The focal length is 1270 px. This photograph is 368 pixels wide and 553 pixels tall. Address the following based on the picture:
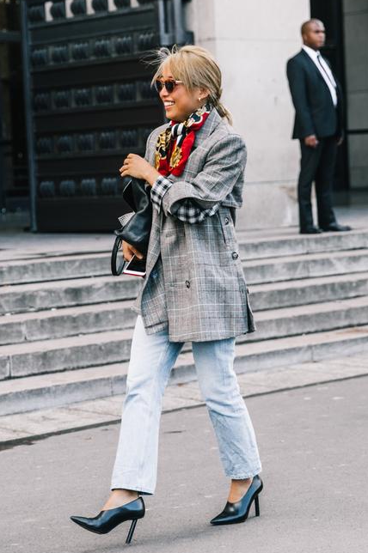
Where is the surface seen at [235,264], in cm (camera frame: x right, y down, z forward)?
(20, -5, 493)

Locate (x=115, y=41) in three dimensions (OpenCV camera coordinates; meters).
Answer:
(-0.67, -2.32, 12.49)

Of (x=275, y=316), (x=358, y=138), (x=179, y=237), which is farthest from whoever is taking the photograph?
(x=358, y=138)

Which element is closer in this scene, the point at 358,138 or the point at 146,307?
the point at 146,307

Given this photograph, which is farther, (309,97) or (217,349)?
(309,97)

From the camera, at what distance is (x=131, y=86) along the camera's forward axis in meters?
12.5

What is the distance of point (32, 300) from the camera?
905cm

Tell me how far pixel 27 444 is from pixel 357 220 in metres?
7.83

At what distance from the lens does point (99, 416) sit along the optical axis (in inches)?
289

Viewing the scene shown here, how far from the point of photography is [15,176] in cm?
1882

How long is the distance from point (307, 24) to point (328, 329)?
3.20 meters

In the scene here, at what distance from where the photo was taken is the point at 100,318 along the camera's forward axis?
29.5 feet

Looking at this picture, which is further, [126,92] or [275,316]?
[126,92]

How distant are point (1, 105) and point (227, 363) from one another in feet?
46.6

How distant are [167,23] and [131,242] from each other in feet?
25.2

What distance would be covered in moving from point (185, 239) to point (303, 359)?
4385 millimetres

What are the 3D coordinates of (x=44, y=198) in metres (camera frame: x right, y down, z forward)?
(-1.48, -0.83, 13.44)

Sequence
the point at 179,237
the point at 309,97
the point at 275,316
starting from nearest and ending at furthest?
the point at 179,237
the point at 275,316
the point at 309,97

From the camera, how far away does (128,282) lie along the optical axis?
9547mm

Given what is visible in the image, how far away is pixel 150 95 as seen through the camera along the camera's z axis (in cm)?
1229

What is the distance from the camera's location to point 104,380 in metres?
7.91

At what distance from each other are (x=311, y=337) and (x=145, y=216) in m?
4.78

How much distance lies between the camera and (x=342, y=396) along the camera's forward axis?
7.74m
